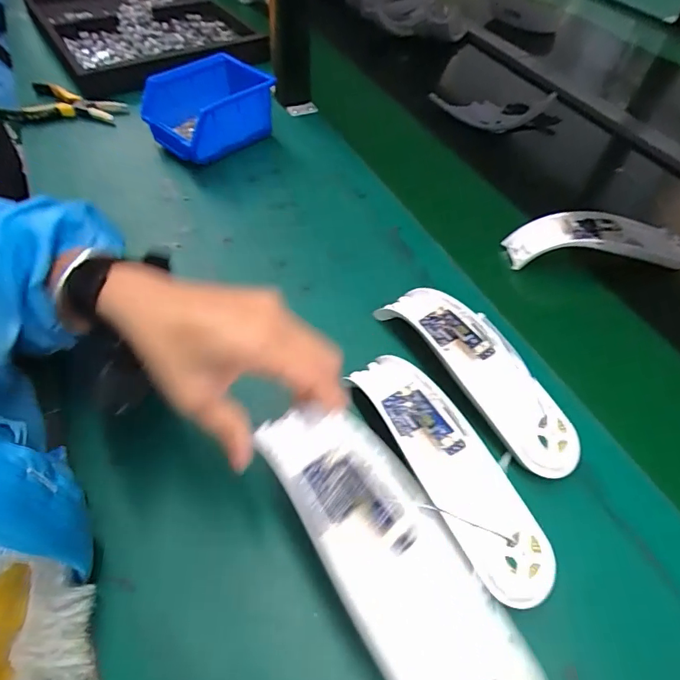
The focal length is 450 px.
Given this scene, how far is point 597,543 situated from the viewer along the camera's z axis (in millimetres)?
310

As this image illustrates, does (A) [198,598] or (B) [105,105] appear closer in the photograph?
(A) [198,598]

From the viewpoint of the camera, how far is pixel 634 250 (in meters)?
0.472

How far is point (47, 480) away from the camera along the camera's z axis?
0.238 metres

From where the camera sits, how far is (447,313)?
0.377 metres

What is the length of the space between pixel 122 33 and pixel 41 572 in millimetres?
778

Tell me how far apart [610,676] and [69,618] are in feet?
1.060

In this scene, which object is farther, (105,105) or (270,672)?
(105,105)

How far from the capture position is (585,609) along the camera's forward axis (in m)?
0.298

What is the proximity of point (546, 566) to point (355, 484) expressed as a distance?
0.501 feet

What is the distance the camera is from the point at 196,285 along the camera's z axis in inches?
10.30

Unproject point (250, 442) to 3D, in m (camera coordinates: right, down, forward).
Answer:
(-0.051, 0.058, 0.258)

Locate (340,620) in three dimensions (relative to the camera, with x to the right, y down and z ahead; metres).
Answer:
(0.001, 0.175, 0.283)

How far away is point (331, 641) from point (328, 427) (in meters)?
0.137

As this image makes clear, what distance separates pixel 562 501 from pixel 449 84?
0.959 meters

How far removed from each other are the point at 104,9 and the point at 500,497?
94.5 cm

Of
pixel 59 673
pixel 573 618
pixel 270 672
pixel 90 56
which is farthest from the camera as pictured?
pixel 90 56

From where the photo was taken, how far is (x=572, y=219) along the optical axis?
0.480 m

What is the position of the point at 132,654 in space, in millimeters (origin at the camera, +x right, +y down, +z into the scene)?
(-122, 186, 267)

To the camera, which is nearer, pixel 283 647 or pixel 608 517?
pixel 283 647

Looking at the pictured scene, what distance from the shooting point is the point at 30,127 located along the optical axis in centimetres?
57.4

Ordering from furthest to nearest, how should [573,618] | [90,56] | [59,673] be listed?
1. [90,56]
2. [573,618]
3. [59,673]

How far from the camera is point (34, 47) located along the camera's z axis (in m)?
0.743
